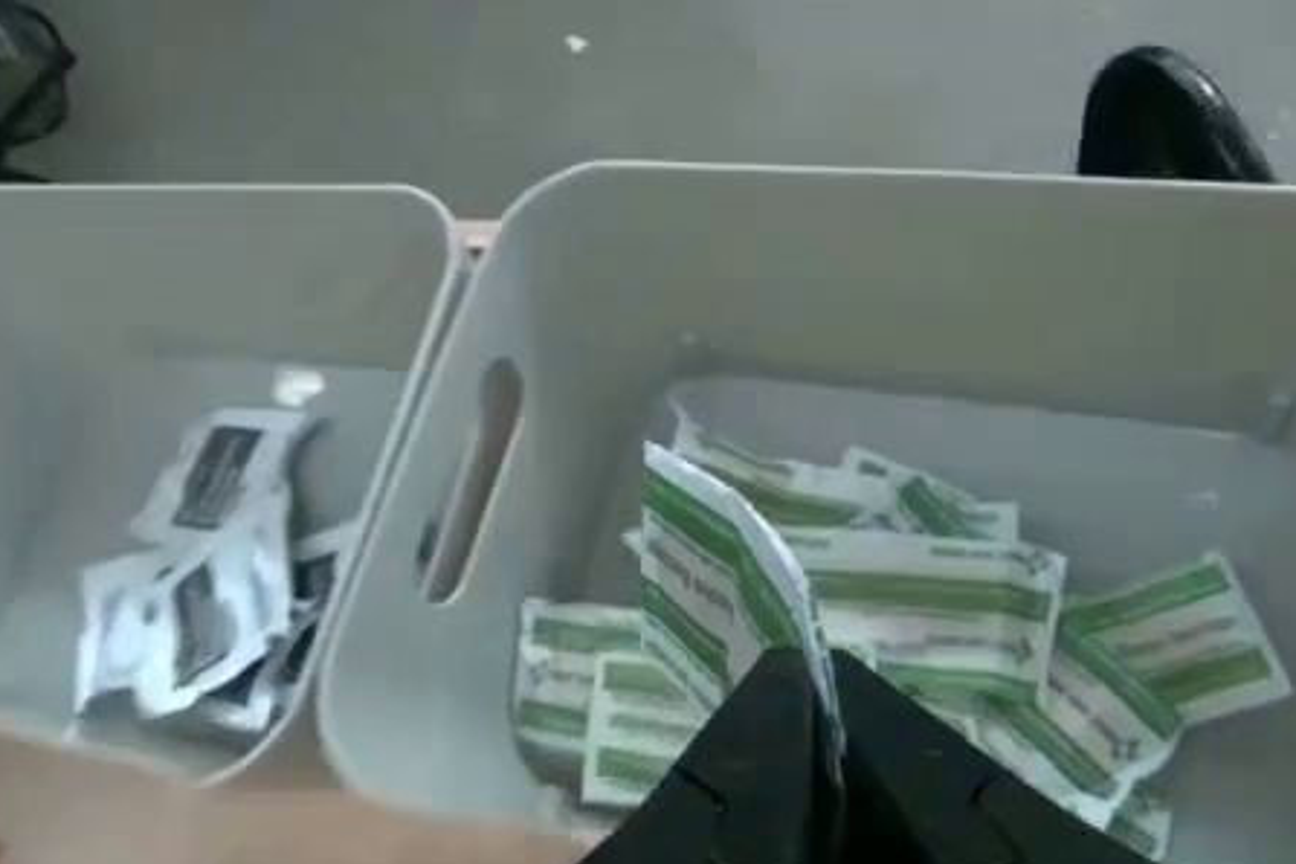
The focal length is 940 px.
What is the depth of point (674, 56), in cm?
151.1
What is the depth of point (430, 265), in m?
0.236
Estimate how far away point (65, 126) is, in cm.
181.9
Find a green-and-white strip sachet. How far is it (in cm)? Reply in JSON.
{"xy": [1178, 624], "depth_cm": 20.3}
